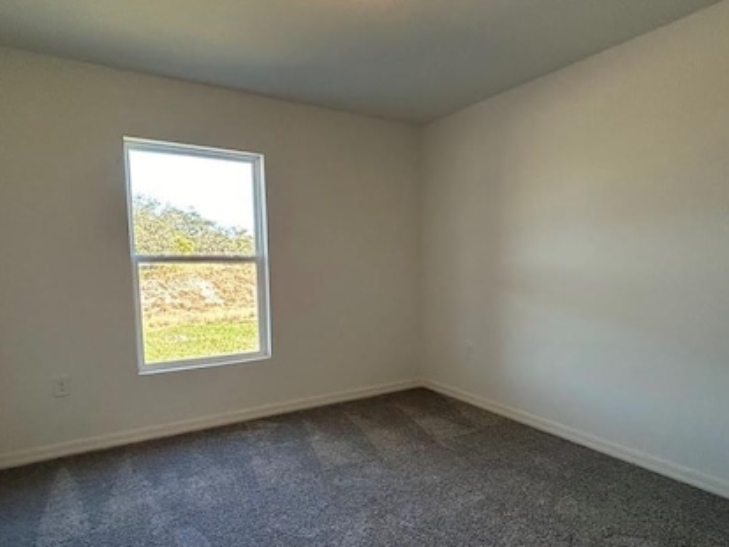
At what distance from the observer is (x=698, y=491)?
2216mm

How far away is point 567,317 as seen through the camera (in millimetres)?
3032

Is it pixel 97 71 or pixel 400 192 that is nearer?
pixel 97 71

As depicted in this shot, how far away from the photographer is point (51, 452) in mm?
2945

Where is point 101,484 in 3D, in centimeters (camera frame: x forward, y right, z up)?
(256, -143, -117)

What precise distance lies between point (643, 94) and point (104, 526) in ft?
11.7

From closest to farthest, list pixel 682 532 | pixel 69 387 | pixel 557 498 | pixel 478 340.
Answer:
1. pixel 682 532
2. pixel 557 498
3. pixel 69 387
4. pixel 478 340

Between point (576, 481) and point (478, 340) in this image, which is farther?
point (478, 340)

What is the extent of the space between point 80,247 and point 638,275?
11.2ft

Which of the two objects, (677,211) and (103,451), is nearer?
(677,211)

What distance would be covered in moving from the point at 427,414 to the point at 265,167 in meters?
2.28

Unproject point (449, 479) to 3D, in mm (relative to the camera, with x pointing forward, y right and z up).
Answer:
(2471, 483, -1156)

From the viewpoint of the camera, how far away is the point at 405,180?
432 centimetres

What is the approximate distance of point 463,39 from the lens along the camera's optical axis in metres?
2.70

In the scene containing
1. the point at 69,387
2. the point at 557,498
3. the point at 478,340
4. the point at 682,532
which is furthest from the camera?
the point at 478,340

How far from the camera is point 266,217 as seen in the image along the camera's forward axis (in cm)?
366

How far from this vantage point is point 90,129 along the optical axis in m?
3.09

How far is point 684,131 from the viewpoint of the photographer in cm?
241

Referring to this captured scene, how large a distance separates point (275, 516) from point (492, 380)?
2078 millimetres

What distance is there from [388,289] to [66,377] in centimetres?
248

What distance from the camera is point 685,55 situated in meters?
2.40

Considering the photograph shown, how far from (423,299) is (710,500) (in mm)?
2691

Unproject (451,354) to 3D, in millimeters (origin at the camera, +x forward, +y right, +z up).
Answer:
(4061, 794, -740)
